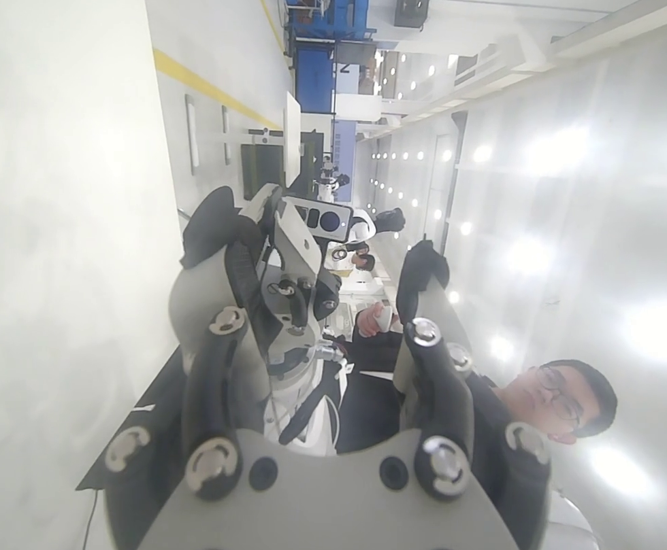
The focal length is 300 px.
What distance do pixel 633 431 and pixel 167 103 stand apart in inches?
257.39

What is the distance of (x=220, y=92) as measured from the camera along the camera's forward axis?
2.49 meters

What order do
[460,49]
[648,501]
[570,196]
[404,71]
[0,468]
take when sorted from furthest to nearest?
[404,71], [460,49], [570,196], [648,501], [0,468]

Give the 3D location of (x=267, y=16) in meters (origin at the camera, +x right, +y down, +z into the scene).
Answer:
(-0.870, -3.419, 3.802)

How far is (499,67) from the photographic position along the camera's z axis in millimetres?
6072

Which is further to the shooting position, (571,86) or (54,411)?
(571,86)

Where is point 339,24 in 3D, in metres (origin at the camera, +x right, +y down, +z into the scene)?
(0.109, -4.460, 5.115)

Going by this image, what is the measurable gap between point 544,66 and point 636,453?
6.70m

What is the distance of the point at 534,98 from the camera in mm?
5866

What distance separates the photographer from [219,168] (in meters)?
2.54

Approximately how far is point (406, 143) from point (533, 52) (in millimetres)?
3143

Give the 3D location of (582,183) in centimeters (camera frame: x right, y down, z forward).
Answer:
(422.3, -157.1, 498.6)

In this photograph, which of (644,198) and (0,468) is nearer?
(0,468)

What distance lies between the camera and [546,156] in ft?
18.20

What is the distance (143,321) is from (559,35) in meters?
8.30

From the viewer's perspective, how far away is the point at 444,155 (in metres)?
7.83

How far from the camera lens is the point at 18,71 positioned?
0.798 feet

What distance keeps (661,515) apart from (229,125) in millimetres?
6914

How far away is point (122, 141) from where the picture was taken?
374 millimetres

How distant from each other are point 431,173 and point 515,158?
2.44 metres

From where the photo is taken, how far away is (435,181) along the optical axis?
8.14 meters

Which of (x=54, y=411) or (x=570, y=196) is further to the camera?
(x=570, y=196)

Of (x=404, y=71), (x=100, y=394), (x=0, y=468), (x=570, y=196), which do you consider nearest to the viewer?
(x=0, y=468)
